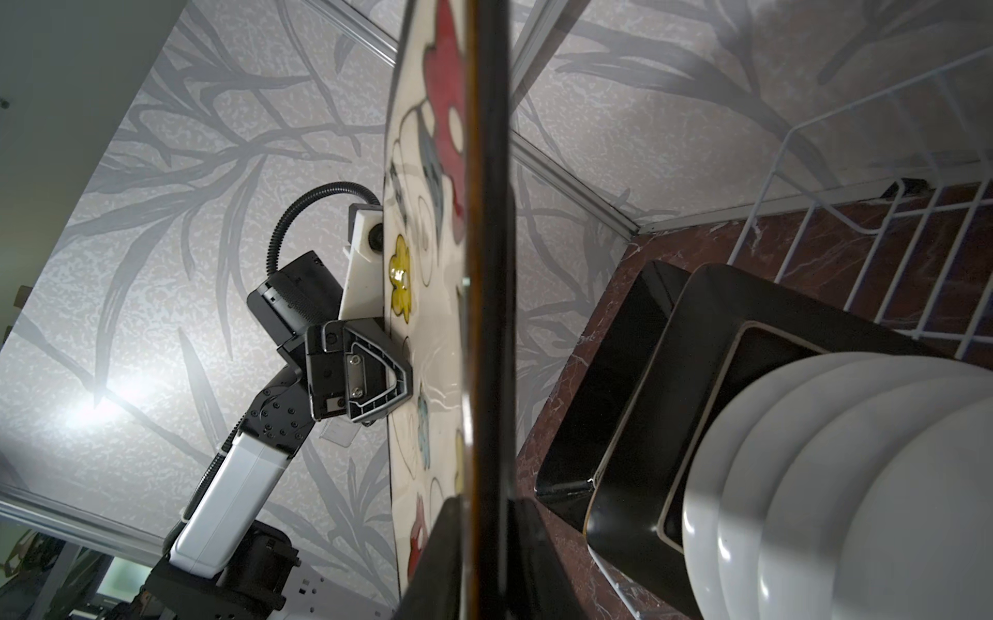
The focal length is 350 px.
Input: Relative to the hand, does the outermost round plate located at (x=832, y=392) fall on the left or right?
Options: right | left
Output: right
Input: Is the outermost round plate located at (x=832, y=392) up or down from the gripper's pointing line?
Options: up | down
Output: down
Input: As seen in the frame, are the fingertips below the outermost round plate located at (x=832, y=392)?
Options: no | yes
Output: yes
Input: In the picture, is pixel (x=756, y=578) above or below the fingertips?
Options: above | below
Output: below
